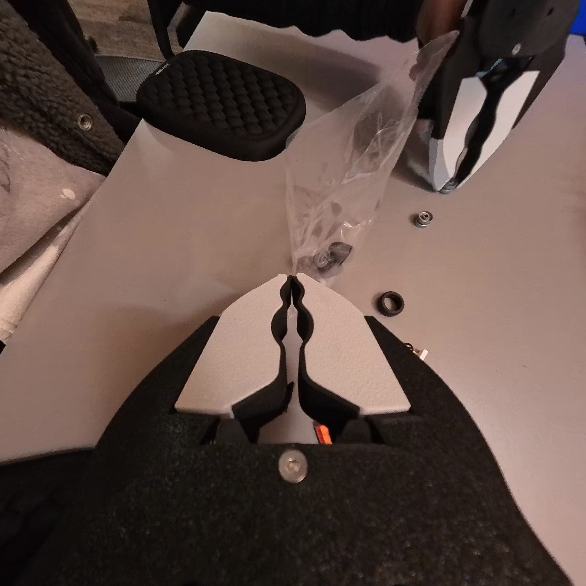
Given the point at (x=434, y=352) and the point at (x=274, y=362), return the one farther from the camera.
A. the point at (x=274, y=362) B. the point at (x=434, y=352)
B
How far away does the point at (x=163, y=100) sit from the point where this was shot?
A. 0.26 m B. 1.13 m C. 0.13 m D. 0.55 m
A
Between the point at (x=226, y=99) and the point at (x=434, y=352), what's the distance?
A. 0.49 m B. 0.33 m
B
How far is the point at (x=274, y=362) from the point at (x=469, y=425) (m)? Roughly is fine.
0.05 m.
